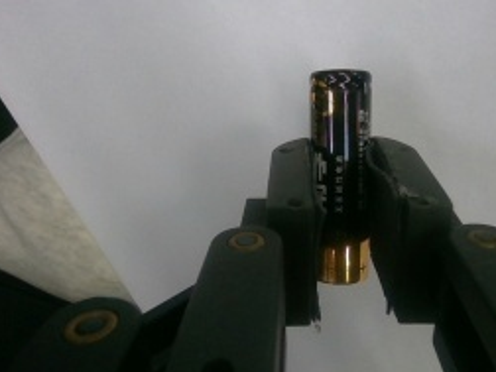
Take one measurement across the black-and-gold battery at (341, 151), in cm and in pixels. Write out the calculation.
Actual size ≈ 4.8 cm
Edge pixels: (341, 69), (341, 282)
Size in pixels = 282 − 69 = 213 px
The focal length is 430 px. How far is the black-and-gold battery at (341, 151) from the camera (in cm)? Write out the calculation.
Depth = focal length × actual size ÷ size in pixels = 430 × 4.8 ÷ 213 = 9.7 cm
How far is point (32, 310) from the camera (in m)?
0.25
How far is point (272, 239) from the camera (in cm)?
7.4
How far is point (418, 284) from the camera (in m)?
0.08
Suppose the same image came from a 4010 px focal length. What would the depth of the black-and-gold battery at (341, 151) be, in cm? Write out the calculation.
Depth = focal length × actual size ÷ size in pixels = 4010 × 4.8 ÷ 213 = 90.4 cm
